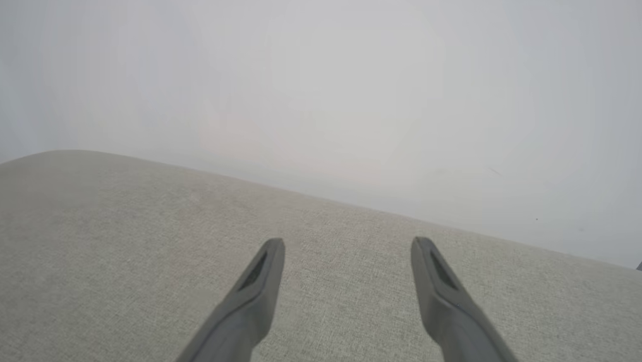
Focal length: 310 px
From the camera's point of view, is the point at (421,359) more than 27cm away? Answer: No.
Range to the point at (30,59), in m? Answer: 0.696m, roughly.
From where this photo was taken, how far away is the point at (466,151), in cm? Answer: 45.0cm or so.
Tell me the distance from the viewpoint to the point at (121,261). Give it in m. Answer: I'd estimate 0.279m.
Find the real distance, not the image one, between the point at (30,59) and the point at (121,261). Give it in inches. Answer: approx 27.4in
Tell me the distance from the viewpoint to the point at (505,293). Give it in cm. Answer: Roughly 25.8cm from the viewpoint.
